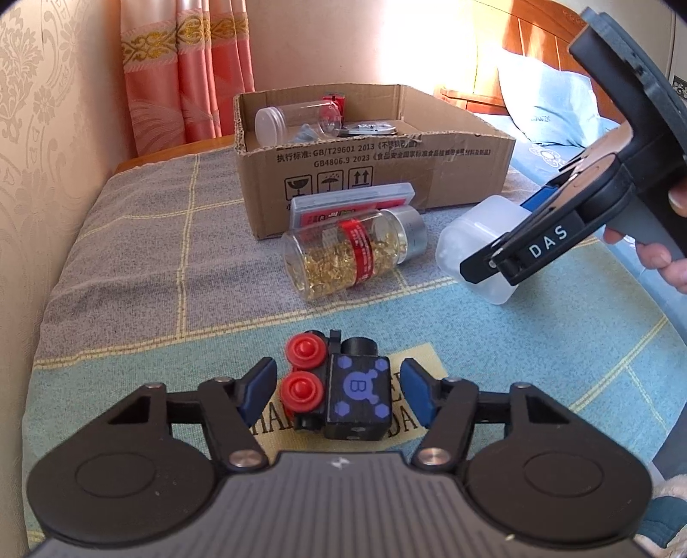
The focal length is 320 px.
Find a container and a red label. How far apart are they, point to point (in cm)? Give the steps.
Container: at (330, 256), depth ≈ 18.2 cm
Red label: at (351, 227), depth ≈ 18.9 cm
Gap in the image plane ≈ 2.2 cm
Depth gap = 18.9 - 18.2 = 0.7 cm
Total distance = √(gap in the image plane² + depth gap²) = √(2.2² + 0.7²) = 2.3 cm
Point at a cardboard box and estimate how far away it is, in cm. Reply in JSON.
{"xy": [454, 159], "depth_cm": 24.4}
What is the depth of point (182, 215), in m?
0.270
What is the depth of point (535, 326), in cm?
19.5
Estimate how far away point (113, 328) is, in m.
0.180
